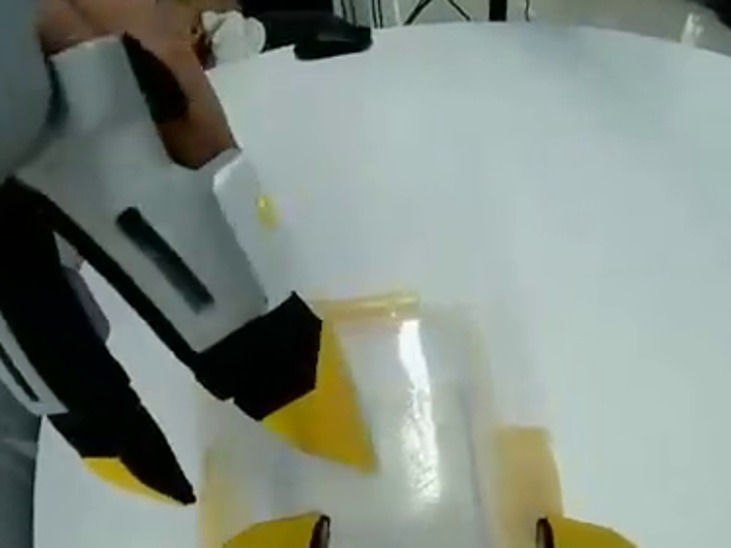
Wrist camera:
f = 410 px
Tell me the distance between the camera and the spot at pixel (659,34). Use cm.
193.1 centimeters.
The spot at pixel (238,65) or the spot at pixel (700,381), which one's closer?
The spot at pixel (700,381).
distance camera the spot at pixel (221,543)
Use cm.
18.2 centimeters.
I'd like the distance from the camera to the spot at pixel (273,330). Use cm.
8.9 centimeters.
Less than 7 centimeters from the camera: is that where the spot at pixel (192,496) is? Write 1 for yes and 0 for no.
0
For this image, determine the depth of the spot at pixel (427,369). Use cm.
21.8 centimeters.
